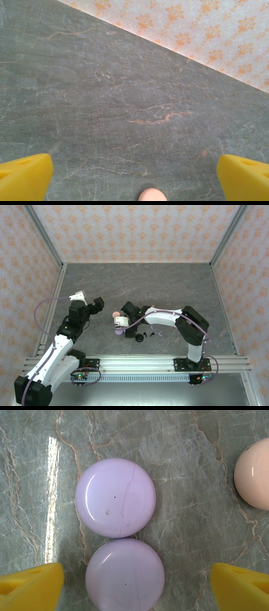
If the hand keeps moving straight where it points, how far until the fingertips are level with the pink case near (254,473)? About 1.4 in.
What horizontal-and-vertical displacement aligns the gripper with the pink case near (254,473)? Shift it 2.9 in right and 1.9 in up.
